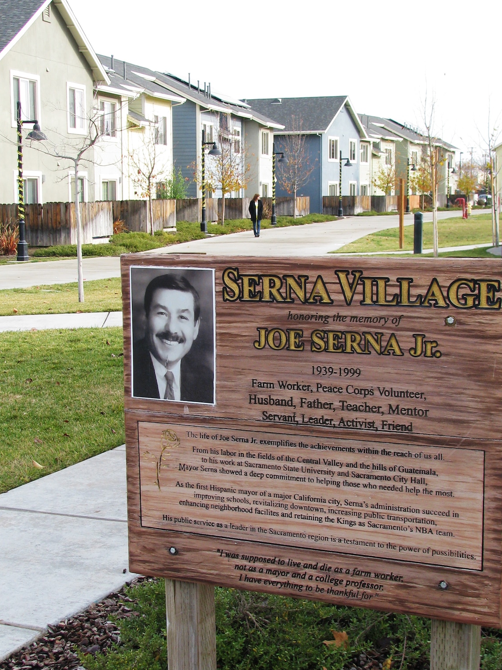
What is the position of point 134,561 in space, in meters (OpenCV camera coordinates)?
(-0.36, 0.71, 2.77)

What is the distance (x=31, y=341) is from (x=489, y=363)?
9.27 metres

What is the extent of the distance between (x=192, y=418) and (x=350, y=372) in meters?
0.50

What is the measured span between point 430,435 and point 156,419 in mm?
826

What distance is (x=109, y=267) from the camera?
23.7 meters

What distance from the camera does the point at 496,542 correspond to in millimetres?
2291

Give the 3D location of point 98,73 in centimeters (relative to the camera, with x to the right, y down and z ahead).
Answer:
(-620, -1062, 3677)

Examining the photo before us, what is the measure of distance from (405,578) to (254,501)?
1.56 ft

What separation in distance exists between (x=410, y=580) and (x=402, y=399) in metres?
0.50

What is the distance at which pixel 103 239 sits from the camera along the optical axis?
3349cm

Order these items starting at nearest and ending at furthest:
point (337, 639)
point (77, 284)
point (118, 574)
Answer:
point (337, 639)
point (118, 574)
point (77, 284)

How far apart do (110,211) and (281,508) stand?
32681 mm

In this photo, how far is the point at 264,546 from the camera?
2586mm

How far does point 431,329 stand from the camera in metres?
2.33

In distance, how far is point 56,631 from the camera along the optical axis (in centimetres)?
366

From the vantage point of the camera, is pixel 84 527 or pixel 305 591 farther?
pixel 84 527

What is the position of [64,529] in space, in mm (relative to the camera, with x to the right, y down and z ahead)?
(-1021, 1063, 4849)

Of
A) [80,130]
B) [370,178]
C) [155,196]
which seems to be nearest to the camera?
[80,130]

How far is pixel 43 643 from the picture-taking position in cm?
357

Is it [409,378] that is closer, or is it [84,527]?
[409,378]

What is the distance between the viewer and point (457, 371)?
2.29 m

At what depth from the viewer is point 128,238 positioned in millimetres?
32281

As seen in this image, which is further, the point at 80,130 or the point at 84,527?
the point at 80,130
